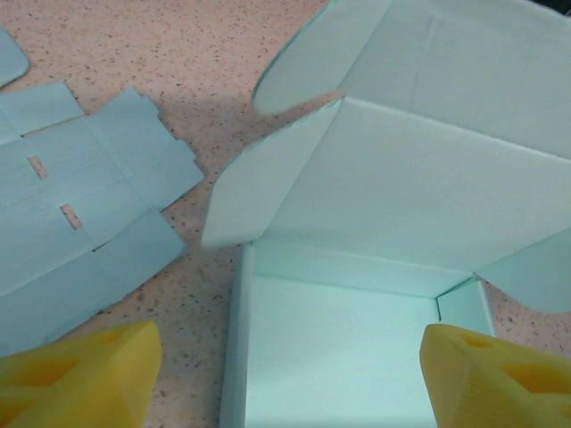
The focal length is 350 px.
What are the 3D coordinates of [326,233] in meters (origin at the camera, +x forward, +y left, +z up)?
(0.180, -0.021, -0.010)

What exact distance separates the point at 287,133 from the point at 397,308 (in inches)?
6.67

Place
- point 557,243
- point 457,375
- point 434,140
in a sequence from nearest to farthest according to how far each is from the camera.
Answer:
point 457,375 < point 434,140 < point 557,243

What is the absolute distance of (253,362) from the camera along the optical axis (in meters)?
0.199

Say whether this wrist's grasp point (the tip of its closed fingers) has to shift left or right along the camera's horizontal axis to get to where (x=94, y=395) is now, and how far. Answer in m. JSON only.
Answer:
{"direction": "left", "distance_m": 0.038}

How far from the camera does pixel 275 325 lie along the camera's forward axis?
21.2 cm

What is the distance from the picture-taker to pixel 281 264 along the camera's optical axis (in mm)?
211

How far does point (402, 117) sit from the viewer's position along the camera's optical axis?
0.117m

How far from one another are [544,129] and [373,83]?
2.64 inches

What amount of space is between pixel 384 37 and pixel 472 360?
0.269 feet

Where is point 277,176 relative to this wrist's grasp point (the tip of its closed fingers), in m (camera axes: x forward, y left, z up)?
(0.044, 0.005, 0.049)

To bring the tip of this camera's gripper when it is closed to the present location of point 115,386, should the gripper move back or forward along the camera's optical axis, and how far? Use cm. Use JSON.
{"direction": "back", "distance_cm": 2.1}

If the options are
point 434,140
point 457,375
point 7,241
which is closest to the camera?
point 457,375

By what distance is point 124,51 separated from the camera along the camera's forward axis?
0.989ft

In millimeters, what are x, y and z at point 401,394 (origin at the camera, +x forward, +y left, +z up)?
(209, -70, -110)

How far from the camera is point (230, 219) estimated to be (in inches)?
6.09

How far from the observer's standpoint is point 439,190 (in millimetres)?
149

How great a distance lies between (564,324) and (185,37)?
1.335ft

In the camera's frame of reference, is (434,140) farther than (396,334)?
No

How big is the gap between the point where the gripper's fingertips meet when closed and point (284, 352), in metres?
0.122

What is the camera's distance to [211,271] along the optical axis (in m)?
0.221

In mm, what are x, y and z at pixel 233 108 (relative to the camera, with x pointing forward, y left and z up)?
(298, 45, 90)

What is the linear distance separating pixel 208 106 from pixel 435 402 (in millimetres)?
268

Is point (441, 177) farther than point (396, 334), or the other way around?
point (396, 334)

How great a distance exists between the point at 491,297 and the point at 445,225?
0.437 ft

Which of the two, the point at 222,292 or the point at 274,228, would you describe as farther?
the point at 222,292

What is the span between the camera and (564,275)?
17.3 cm
